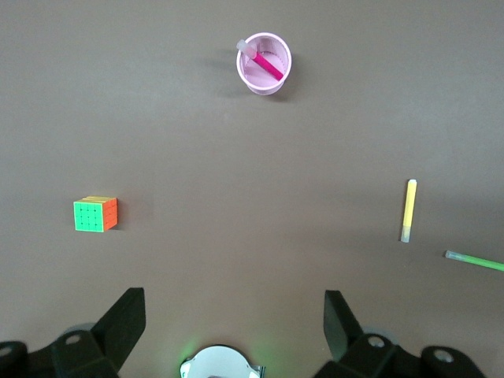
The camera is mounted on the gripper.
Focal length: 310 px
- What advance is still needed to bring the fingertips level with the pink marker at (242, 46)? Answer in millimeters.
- 345 millimeters
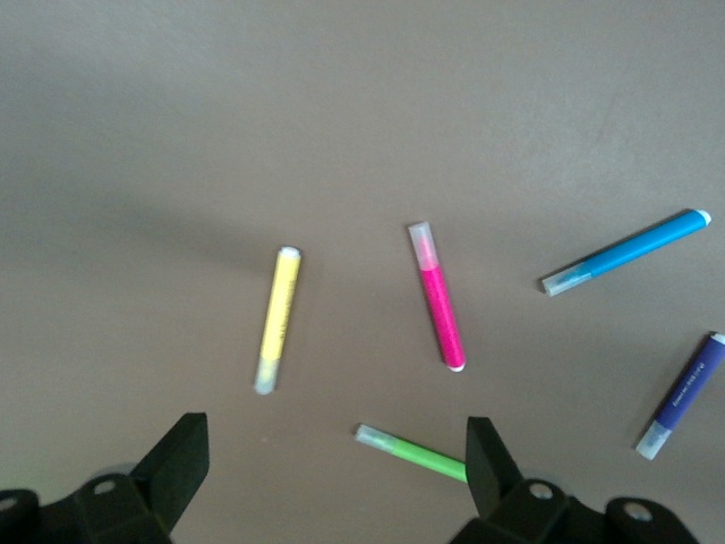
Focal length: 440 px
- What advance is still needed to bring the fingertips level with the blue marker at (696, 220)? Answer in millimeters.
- 187 millimeters
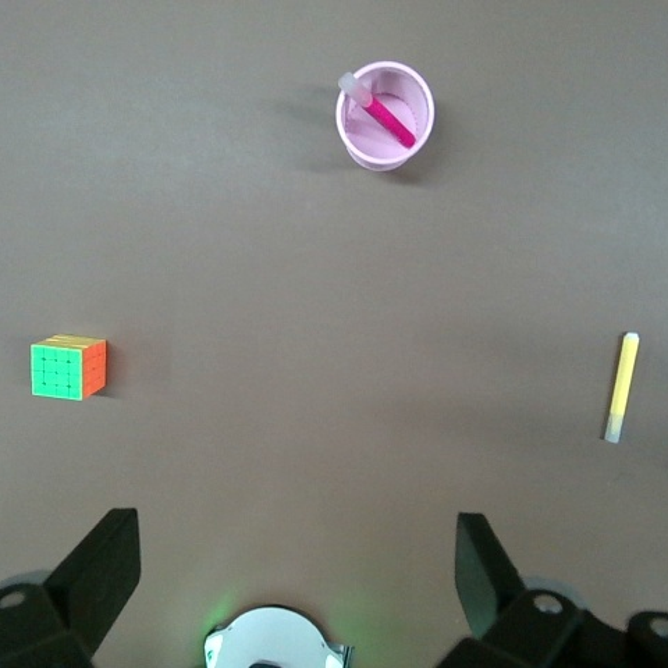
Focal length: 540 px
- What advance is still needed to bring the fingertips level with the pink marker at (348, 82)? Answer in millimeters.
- 341 millimeters
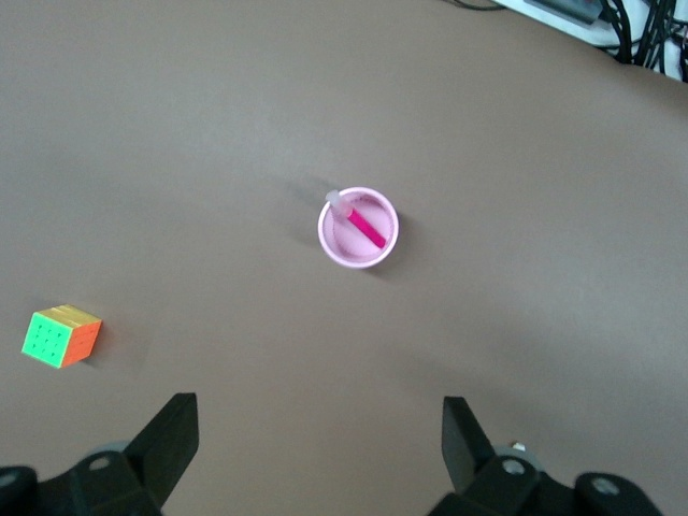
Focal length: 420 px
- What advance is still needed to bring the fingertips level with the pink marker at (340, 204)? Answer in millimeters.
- 308 millimeters
